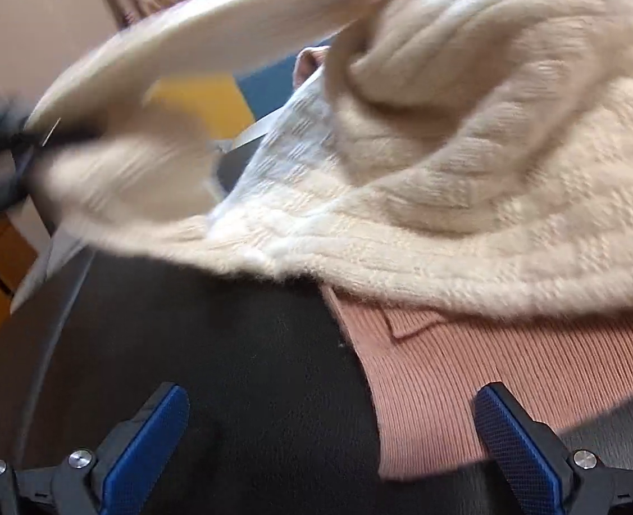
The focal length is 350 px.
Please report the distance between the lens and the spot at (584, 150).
about 11.3 centimeters

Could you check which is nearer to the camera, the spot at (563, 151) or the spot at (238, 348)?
the spot at (563, 151)

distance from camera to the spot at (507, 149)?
about 13.5 centimeters

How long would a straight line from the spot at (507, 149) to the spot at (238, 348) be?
about 18.7 centimeters

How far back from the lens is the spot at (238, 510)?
about 13.0 centimeters

